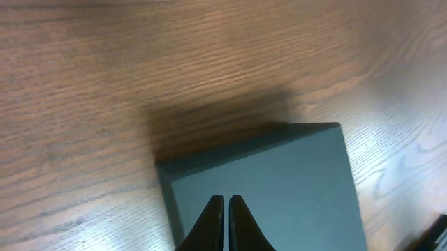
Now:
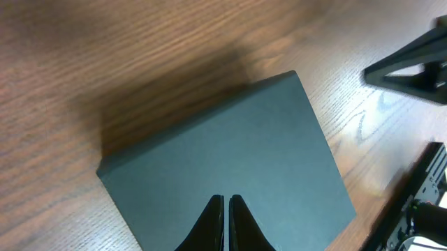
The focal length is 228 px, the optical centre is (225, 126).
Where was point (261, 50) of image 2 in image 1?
[305, 96]
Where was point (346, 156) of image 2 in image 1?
[361, 209]
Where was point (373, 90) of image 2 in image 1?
[395, 152]
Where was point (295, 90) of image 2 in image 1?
[337, 140]
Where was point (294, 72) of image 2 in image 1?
[338, 124]
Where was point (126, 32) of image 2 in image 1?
[200, 58]
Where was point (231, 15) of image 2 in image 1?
[286, 61]
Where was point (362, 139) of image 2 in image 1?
[378, 196]
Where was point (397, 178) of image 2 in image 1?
[405, 242]
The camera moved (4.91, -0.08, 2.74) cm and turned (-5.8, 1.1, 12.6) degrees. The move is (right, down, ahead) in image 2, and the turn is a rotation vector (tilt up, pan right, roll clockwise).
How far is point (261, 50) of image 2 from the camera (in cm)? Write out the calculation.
Same point in image 1: (305, 96)
Lens distortion: small
With the camera's turn undone = (305, 96) rotated by (5.8, -1.1, -12.6) degrees = (291, 56)
Shift in x = 291 - 261 = 30 px
Pixels from centre = 291 - 225 = 66 px
Depth = (focal length * move right - pixels from centre * move ahead) / shift = (228 * 4.91 - 66 * 2.74) / 30 = (1119.48 - 180.84) / 30 = 938.64 / 30 = 31.3 cm
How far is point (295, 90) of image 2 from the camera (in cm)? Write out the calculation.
Same point in image 1: (337, 140)
Lens distortion: small
With the camera's turn undone = (337, 140) rotated by (5.8, -1.1, -12.6) degrees = (330, 93)
Shift in x = 330 - 295 = 35 px
Pixels from centre = 330 - 225 = 105 px
Depth = (focal length * move right - pixels from centre * move ahead) / shift = (228 * 4.91 - 105 * 2.74) / 35 = (1119.48 - 287.7) / 35 = 831.78 / 35 = 23.8 cm
